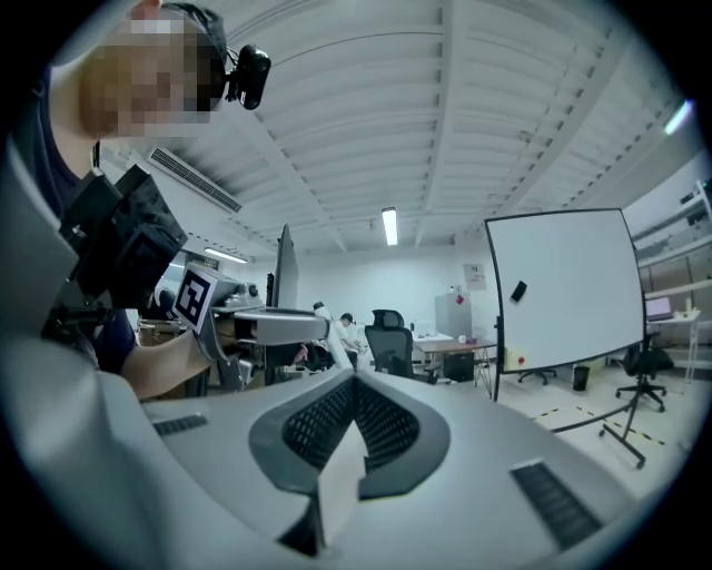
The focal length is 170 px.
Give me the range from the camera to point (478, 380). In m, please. about 2.101m
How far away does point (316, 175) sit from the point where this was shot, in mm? about 1928mm
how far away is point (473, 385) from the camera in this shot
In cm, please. about 199.8cm
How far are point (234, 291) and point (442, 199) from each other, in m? about 3.034m
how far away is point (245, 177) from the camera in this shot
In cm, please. about 177.2cm
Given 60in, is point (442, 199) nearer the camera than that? no
